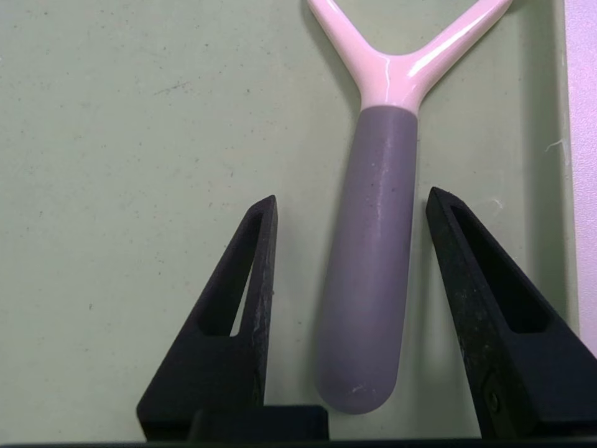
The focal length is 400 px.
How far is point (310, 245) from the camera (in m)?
0.150
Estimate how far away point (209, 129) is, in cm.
15.5
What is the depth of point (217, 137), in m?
0.154
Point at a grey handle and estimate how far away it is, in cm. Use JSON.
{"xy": [362, 308], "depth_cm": 10.7}
